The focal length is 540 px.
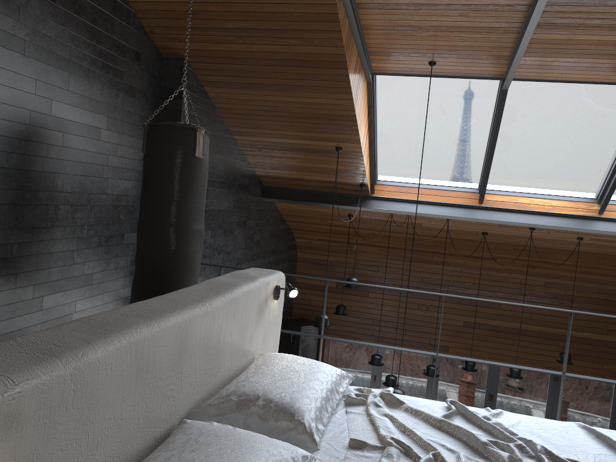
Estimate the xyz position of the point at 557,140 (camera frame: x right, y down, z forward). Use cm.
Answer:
(265, -96, 570)

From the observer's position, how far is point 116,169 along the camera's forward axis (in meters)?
4.04

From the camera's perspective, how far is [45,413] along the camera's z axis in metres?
1.23

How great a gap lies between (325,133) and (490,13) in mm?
1936

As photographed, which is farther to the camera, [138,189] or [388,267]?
[388,267]

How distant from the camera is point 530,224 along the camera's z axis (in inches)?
244

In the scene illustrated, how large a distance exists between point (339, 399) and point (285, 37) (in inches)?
109

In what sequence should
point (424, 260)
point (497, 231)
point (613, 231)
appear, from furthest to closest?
point (424, 260), point (497, 231), point (613, 231)

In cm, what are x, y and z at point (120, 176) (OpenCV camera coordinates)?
(-143, -42, 412)

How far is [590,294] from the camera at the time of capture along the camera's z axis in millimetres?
8148

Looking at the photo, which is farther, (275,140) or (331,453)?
(275,140)

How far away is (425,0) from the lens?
3874 millimetres

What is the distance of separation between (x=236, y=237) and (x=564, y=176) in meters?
3.79

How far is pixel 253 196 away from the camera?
6.58 metres

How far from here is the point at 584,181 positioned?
607 centimetres

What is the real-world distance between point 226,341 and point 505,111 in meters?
4.37

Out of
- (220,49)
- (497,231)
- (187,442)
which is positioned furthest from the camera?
(497,231)

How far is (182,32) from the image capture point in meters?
4.20

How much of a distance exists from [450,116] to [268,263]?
3.20m

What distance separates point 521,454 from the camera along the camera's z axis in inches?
82.2

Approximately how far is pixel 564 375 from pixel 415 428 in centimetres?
228

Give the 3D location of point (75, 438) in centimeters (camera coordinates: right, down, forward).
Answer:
(-58, 52, 135)

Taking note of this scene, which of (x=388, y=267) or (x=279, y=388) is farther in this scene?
(x=388, y=267)
